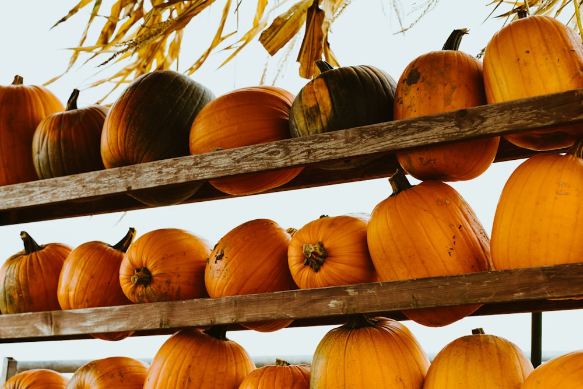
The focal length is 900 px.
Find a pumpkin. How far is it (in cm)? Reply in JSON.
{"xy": [427, 241], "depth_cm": 182.4}
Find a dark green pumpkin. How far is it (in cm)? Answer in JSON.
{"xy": [153, 127], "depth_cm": 210.5}
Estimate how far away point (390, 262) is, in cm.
185.1
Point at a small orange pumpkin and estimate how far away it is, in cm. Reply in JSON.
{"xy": [165, 266], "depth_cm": 207.0}
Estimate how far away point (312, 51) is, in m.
2.281
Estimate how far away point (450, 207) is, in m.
1.850
